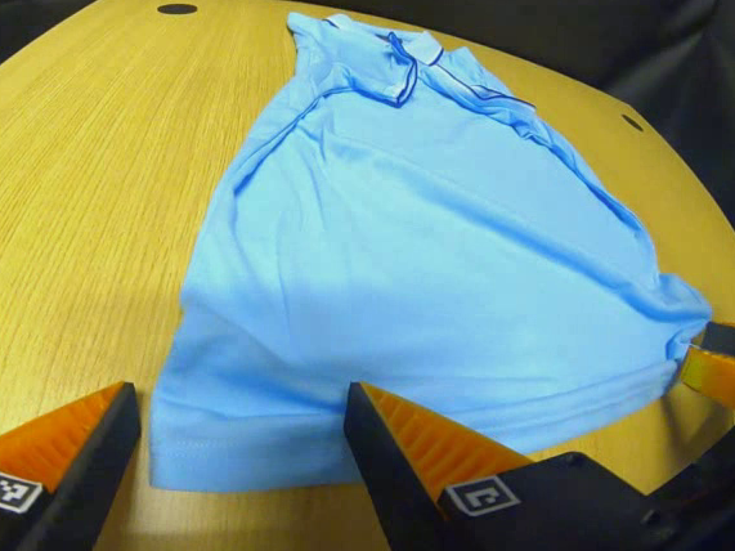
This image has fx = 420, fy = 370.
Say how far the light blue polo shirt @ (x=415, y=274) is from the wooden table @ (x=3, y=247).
approx. 230 mm

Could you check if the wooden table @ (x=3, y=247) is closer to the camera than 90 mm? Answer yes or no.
no

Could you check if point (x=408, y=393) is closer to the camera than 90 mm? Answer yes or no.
no

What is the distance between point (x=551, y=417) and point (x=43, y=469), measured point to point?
approx. 232 mm

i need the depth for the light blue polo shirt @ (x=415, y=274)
approx. 232 mm

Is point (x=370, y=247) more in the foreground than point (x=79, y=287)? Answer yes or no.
no

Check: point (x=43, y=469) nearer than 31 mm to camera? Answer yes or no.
no

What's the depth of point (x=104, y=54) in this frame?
approx. 278 mm

